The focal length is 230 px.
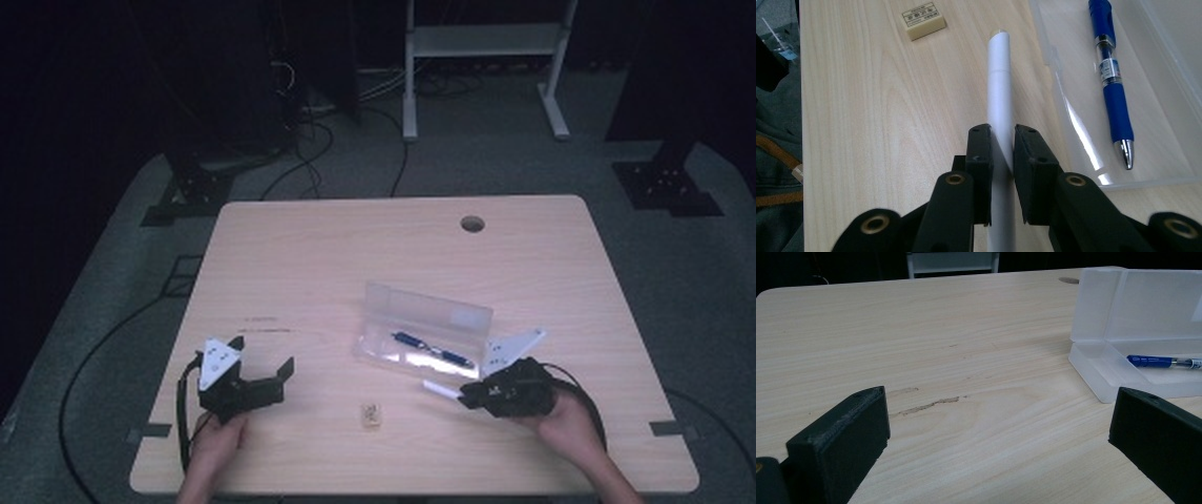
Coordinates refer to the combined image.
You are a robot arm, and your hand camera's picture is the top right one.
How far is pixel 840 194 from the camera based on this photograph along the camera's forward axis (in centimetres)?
14.1

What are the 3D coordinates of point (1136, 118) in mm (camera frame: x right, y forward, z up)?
(103, 148, 6)

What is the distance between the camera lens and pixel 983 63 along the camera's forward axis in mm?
175

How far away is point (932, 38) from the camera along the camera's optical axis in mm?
190

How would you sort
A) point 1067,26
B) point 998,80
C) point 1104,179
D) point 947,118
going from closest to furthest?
1. point 998,80
2. point 1104,179
3. point 947,118
4. point 1067,26

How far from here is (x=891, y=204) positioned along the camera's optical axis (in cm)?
13.7

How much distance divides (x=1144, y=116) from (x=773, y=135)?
1.166 ft

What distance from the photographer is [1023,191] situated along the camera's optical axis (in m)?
0.081

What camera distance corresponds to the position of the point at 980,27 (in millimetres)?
191

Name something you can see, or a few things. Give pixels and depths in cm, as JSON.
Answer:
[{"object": "blue pen", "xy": [1113, 79], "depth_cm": 14.8}, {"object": "eraser", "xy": [923, 19], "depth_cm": 18.3}, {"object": "white pen", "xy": [1000, 89], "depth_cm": 10.8}]

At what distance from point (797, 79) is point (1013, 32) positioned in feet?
0.970

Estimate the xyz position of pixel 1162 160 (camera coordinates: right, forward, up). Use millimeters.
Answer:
(110, 136, -20)

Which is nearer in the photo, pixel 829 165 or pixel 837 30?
pixel 829 165

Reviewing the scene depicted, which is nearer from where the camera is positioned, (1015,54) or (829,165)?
(829,165)

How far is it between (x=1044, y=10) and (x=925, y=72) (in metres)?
0.115

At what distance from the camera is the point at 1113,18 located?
18.5cm

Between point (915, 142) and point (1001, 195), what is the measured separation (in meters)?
0.083

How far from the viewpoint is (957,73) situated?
173 millimetres
